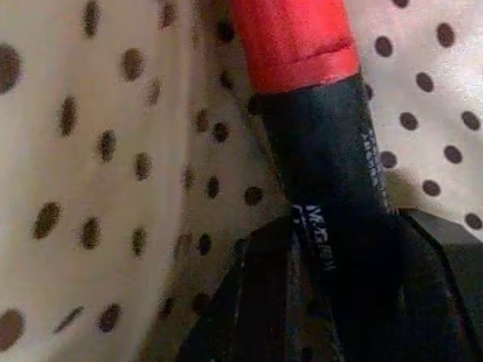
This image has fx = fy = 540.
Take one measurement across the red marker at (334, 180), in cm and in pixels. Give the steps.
Actual size ≈ 1.6 cm
Edges: (287, 194), (379, 169)
Size in pixels = √((379 − 287)² + (194 − 169)²) = 95 px
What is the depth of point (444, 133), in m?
0.103
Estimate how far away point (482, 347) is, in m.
0.065
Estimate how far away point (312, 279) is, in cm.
10.0
